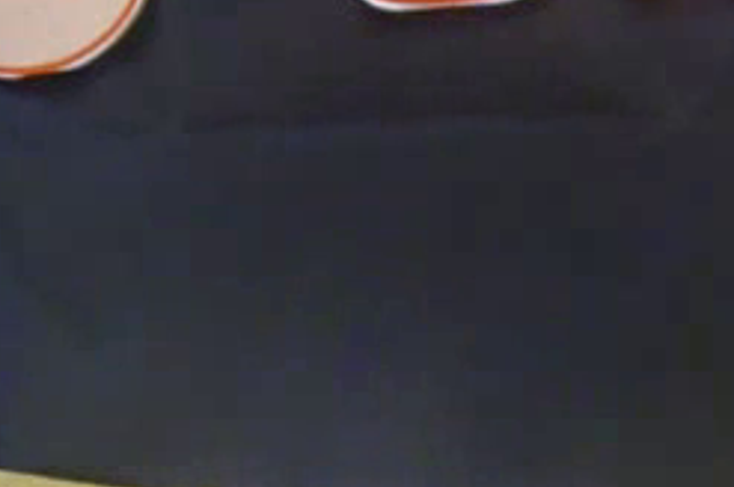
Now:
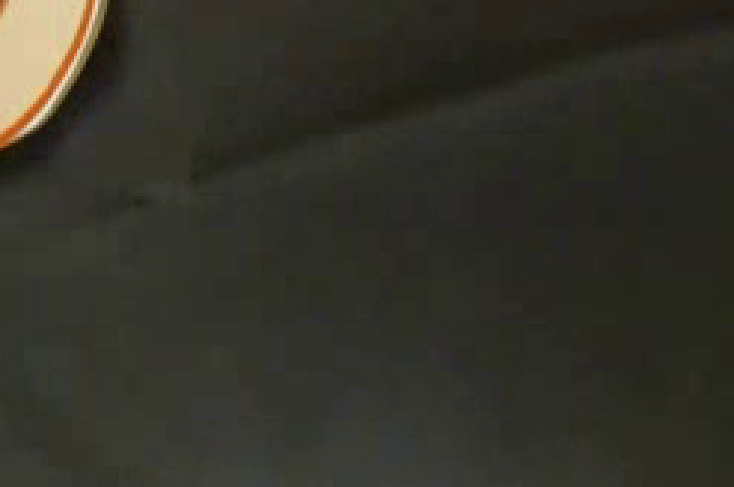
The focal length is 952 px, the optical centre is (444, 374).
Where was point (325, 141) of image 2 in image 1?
[276, 132]
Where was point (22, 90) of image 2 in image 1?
[69, 40]
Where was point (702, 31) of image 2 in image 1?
[520, 122]
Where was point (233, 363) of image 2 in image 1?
[189, 257]
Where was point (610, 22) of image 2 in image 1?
[466, 104]
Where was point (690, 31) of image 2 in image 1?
[513, 120]
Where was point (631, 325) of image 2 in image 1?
[439, 283]
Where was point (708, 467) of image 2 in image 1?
[470, 375]
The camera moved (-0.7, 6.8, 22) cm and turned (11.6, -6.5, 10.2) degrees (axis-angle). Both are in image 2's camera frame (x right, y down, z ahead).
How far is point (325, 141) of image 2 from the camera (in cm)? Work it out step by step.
Match in image 1: (276, 132)
Lens distortion: too large to triangulate
Estimated depth ≈ 36.3 cm
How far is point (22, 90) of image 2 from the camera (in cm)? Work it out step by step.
Match in image 1: (69, 40)
Lens distortion: too large to triangulate
Estimated depth ≈ 42.0 cm
